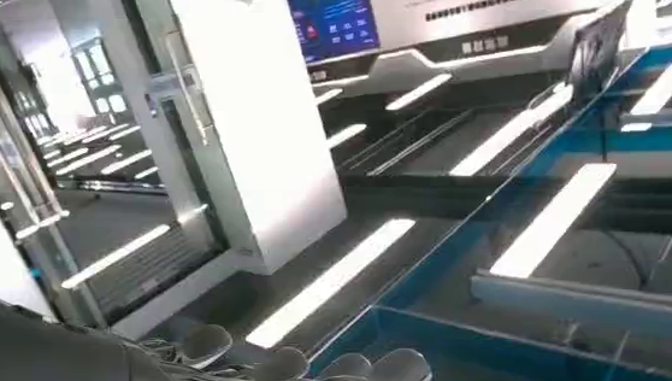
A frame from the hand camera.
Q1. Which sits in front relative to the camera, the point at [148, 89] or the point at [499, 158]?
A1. Pretty sure it's the point at [148, 89].

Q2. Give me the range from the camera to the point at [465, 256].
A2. The depth is 3.22 meters.

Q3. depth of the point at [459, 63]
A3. That's 7.80 meters.

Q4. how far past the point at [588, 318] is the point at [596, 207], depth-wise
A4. Something like 0.95 meters.

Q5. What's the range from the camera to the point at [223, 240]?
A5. Close to 4.01 meters.

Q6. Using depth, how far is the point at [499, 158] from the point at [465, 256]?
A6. About 1.62 meters.

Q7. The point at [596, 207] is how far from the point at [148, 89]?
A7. Approximately 3.08 meters.

